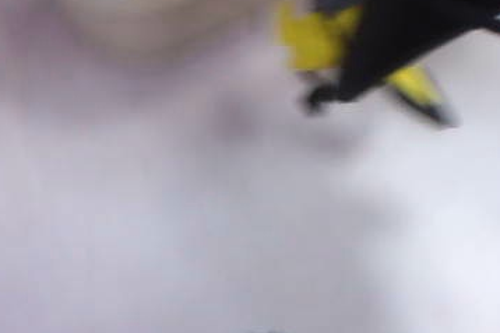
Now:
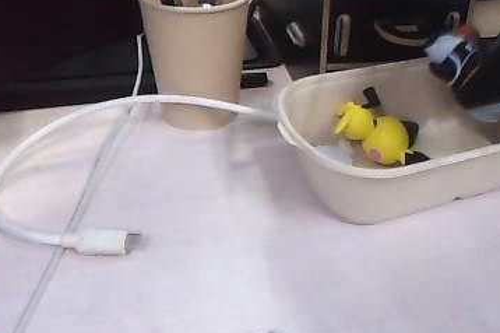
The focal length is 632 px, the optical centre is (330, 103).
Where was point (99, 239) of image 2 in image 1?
out of view
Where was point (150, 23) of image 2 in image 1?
out of view
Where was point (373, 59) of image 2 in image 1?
out of view
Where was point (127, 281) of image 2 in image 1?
out of view
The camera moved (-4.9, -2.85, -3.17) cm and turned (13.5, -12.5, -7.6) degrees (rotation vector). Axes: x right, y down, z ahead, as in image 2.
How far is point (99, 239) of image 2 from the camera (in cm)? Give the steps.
Same point in image 1: out of view, so can't triangulate
Depth ≈ 32.4 cm
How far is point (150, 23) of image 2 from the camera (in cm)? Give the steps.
Same point in image 1: out of view, so can't triangulate
Depth ≈ 39.7 cm
